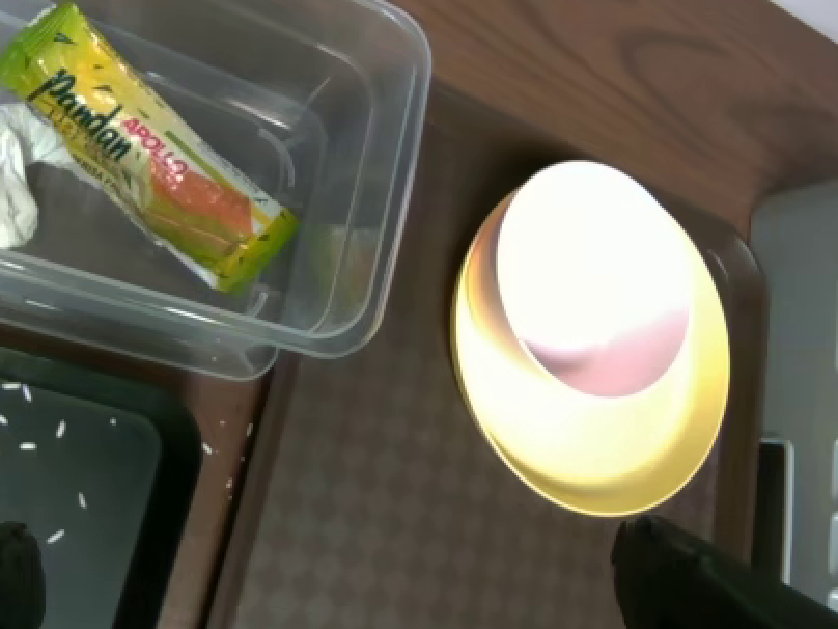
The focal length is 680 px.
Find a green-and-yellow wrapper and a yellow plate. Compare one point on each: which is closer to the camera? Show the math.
Green-and-yellow wrapper: pixel (187, 198), depth ≈ 29.7 cm
Yellow plate: pixel (606, 451), depth ≈ 37.3 cm
Comparison: 29.7 < 37.3
Closer to the camera: green-and-yellow wrapper
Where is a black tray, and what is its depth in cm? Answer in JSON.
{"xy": [127, 459], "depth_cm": 28.8}
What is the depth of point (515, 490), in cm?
35.4
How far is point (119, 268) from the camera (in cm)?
29.1
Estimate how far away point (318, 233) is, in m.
0.300
